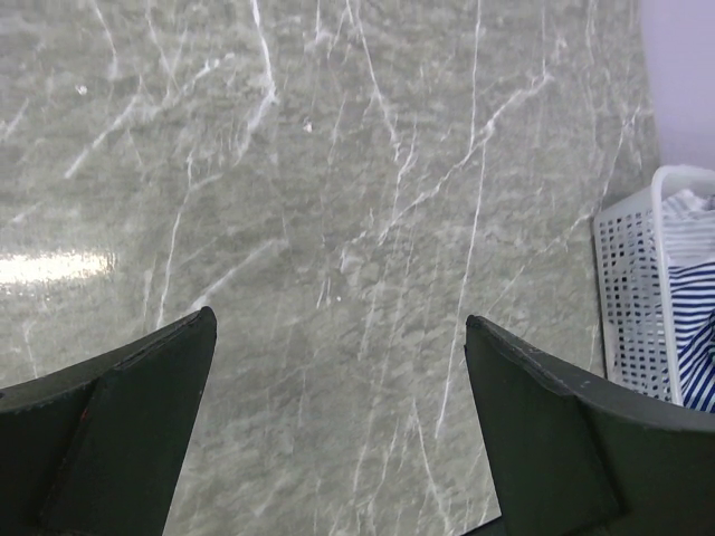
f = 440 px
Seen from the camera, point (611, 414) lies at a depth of 6.8 cm.
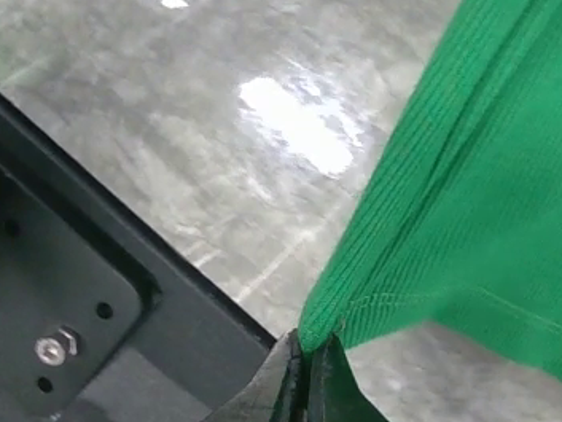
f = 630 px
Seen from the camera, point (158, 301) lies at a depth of 21.5 cm.
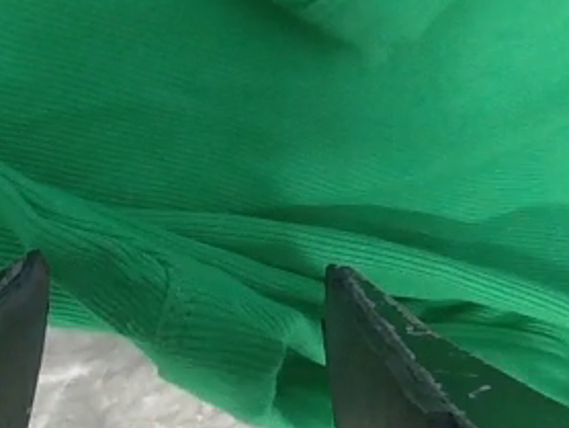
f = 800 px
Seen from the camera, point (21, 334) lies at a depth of 12.9 cm.
